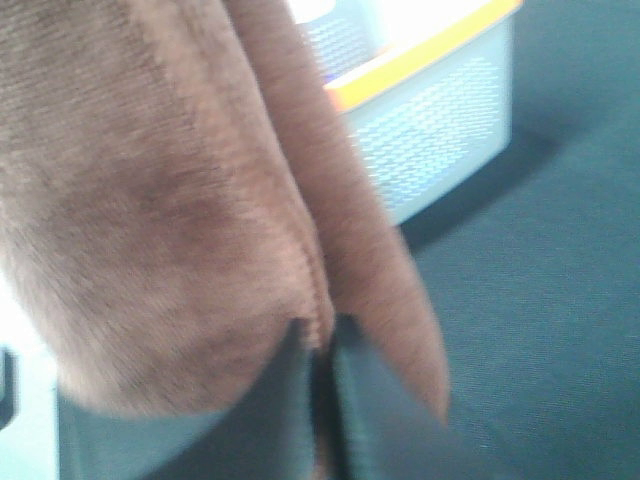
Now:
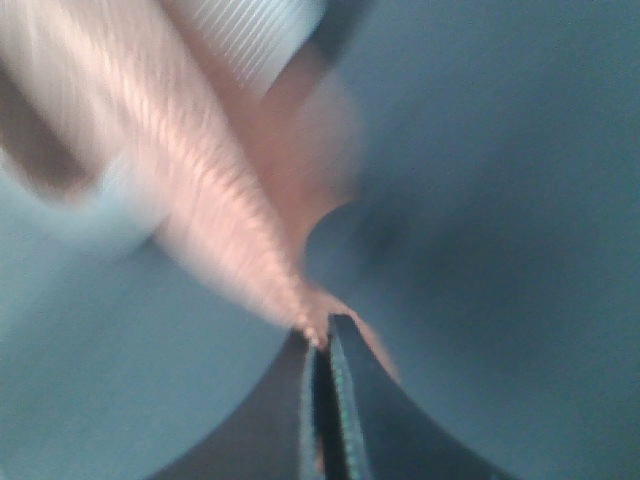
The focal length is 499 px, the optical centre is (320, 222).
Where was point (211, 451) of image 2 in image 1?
on the gripper
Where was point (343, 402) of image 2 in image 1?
on the gripper
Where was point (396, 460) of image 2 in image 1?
on the gripper
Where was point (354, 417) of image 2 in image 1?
on the gripper
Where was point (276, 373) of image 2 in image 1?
on the gripper
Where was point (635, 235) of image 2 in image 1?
out of view
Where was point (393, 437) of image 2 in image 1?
on the gripper
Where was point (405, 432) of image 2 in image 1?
on the gripper
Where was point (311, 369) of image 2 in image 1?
on the gripper
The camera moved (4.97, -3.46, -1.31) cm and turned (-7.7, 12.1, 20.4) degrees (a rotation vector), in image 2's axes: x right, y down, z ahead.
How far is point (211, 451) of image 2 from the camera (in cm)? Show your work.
Same point in image 1: it moves with the camera, so can't triangulate
Estimated depth ≈ 6.7 cm
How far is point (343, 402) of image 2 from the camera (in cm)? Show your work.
Same point in image 1: it moves with the camera, so can't triangulate
Estimated depth ≈ 8.3 cm
